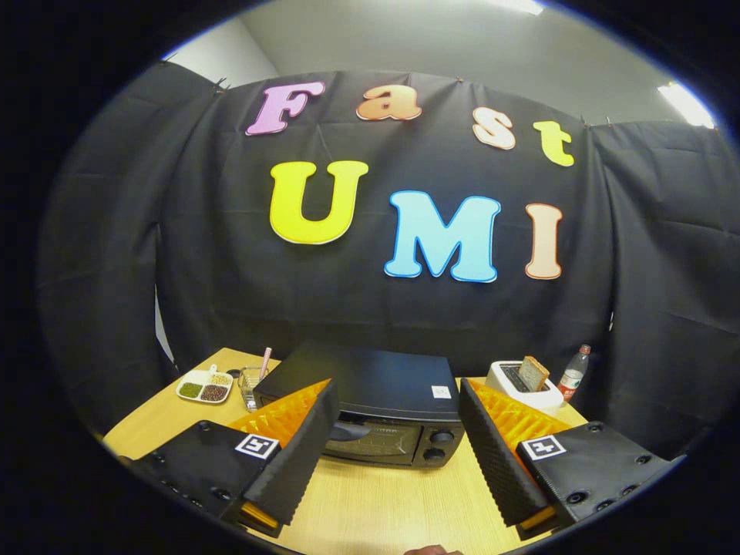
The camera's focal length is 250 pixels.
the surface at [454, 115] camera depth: 28.9 in
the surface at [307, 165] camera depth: 30.9 in
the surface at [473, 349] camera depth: 31.5 in
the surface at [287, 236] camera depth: 31.7 in
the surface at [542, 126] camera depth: 26.8 in
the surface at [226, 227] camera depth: 31.8 in
